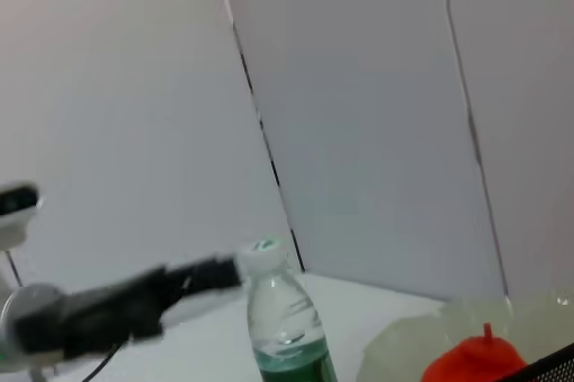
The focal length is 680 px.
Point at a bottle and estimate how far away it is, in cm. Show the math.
Pixel: (288, 341)
Edges: (255, 358), (325, 339)
Span in pixels = sqrt((325 - 255)**2 + (358 - 339)**2) = 73 px
Real span ~ 5.8 cm
Distance from the camera = focal length * real span / span in pixels = 680 * 5.8 / 73 = 54.0 cm
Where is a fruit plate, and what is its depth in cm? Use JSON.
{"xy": [537, 325], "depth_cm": 59.1}
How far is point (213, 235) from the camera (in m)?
1.022
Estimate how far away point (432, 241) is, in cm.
77.4
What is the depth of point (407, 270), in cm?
83.7
